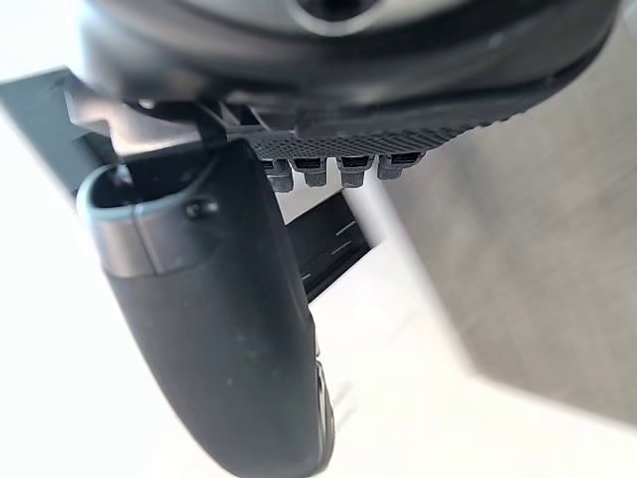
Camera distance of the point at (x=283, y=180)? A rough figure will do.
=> Maybe 13 centimeters.
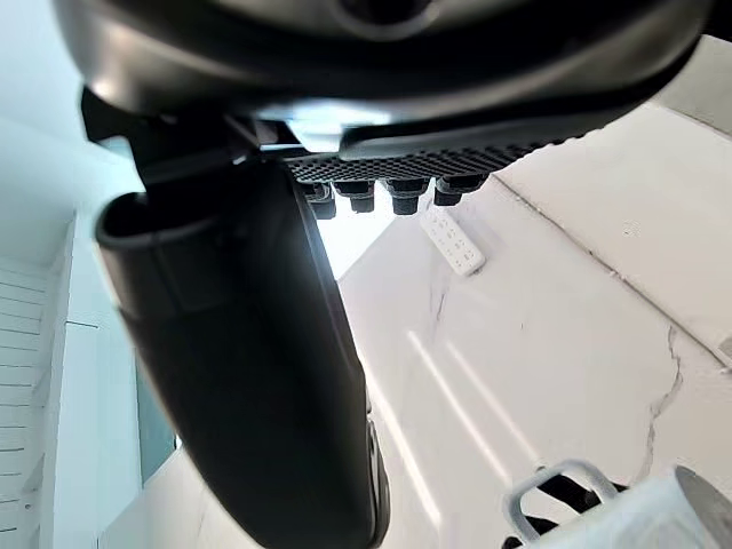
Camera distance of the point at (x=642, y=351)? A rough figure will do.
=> Maybe 55 centimeters.
